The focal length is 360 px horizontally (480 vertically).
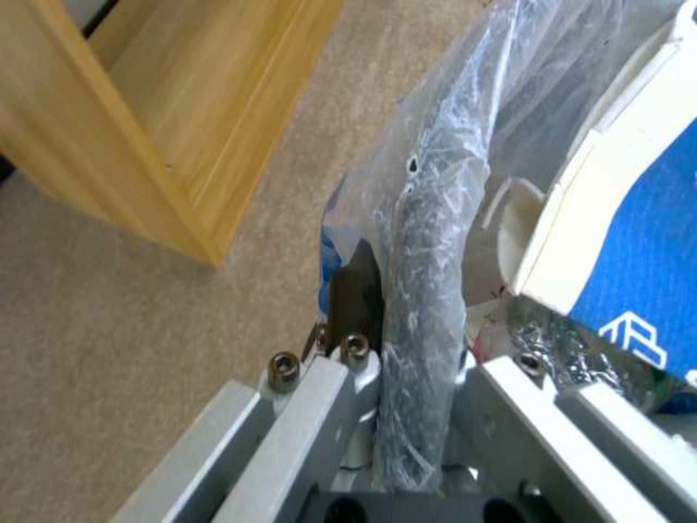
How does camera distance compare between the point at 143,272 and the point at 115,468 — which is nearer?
the point at 115,468

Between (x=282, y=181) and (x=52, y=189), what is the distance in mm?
389

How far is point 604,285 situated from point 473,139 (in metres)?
0.077

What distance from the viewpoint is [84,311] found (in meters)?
0.518

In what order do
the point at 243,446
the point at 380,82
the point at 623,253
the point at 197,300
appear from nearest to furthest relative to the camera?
the point at 243,446 → the point at 623,253 → the point at 197,300 → the point at 380,82

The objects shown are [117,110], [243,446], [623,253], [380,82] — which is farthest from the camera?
[380,82]

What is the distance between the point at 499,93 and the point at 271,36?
0.532 meters

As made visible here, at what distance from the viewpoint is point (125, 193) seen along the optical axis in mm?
454

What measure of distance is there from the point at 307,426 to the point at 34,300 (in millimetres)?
664

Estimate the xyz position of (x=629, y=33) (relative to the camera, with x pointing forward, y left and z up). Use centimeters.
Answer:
(11.7, -9.4, 5.7)

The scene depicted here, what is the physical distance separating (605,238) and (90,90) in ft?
1.267

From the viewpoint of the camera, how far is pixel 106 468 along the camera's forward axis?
423 mm

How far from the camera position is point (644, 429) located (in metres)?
0.068

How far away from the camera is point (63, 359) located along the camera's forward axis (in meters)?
0.491

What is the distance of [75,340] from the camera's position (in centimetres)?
50.1

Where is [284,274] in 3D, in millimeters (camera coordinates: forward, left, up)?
(487, 86, -13)

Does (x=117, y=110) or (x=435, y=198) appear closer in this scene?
(x=435, y=198)

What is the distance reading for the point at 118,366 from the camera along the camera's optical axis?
1.560 feet

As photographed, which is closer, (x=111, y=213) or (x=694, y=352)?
(x=694, y=352)

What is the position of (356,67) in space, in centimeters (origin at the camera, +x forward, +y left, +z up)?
(62.4, -1.7, 25.8)

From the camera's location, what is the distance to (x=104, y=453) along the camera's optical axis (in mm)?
431

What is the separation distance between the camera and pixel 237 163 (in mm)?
507
